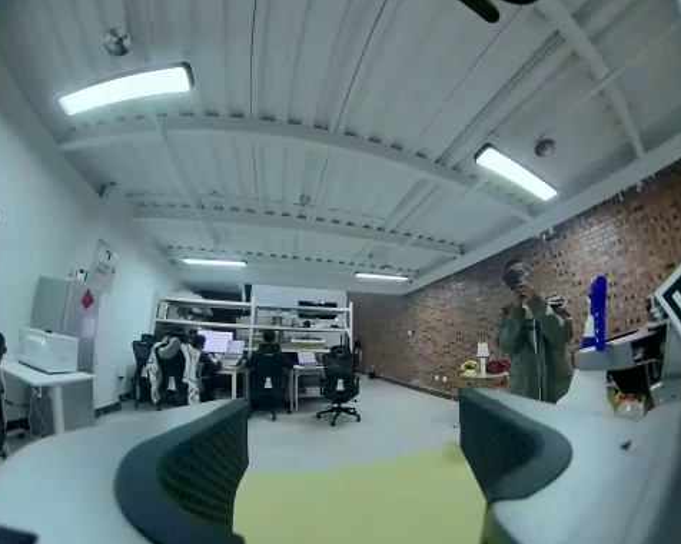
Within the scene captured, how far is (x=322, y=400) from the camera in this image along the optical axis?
3.62 m

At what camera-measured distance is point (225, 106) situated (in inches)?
56.65

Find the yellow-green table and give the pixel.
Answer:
(365, 538)

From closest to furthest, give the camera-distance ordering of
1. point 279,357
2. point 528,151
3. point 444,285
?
point 528,151 < point 279,357 < point 444,285

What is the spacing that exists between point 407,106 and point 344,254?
284.6 centimetres

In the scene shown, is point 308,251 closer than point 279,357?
No

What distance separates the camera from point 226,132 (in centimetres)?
151.5

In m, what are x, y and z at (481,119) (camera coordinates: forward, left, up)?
(1.434, -1.163, 1.328)

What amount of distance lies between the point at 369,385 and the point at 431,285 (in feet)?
9.39

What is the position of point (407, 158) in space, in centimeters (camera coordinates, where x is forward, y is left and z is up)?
(188.0, -61.0, 108.3)

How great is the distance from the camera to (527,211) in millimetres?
2310

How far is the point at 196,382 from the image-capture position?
6.369ft

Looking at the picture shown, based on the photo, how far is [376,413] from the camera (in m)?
2.91

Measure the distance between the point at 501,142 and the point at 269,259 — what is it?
3980mm

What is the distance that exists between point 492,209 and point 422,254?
1607 millimetres

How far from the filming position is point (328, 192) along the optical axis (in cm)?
252.1

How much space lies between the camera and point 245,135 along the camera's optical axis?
61.63 inches

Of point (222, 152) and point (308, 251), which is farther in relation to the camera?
point (308, 251)
